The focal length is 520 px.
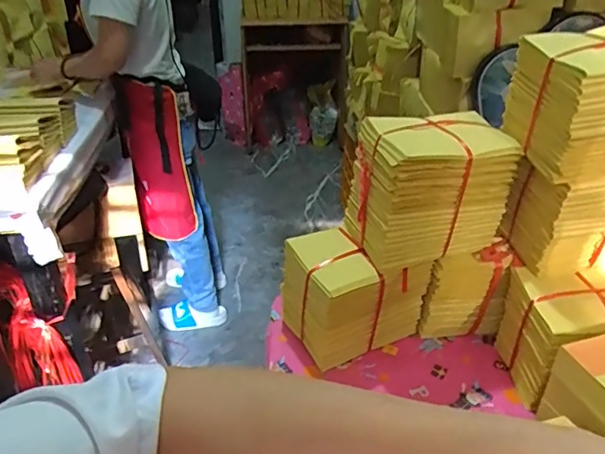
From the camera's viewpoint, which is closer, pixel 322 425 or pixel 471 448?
pixel 471 448

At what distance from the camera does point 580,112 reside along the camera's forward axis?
515mm

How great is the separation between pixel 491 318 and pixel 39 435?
2.014 feet

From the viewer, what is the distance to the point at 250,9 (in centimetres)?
262.3

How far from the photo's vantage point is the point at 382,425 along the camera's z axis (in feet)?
0.758

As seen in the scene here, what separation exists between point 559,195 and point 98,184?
119.4cm

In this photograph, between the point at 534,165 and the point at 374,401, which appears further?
the point at 534,165

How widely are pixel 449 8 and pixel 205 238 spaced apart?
1.006m

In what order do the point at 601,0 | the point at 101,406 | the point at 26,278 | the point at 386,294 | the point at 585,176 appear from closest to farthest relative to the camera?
the point at 101,406
the point at 585,176
the point at 386,294
the point at 26,278
the point at 601,0

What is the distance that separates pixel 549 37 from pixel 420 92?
3.491ft

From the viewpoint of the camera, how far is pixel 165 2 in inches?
49.61

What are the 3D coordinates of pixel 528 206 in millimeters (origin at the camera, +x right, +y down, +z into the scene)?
(284, -26, 646)

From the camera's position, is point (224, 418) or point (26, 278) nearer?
point (224, 418)

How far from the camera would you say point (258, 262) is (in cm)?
205.6

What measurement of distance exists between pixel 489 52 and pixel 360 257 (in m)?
0.847

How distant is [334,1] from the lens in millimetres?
2533

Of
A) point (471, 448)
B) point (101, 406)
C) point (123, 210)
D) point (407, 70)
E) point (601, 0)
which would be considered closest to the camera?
point (471, 448)

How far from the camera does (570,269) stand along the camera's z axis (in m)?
0.641

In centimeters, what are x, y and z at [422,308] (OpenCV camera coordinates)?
(16.7, 11.3, 71.5)

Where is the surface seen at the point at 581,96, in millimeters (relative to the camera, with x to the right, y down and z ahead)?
(273, -128, 503)

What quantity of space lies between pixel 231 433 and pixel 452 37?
122.1 cm

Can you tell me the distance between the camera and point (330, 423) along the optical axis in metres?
0.242

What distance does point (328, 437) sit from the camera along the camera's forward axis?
24.2cm
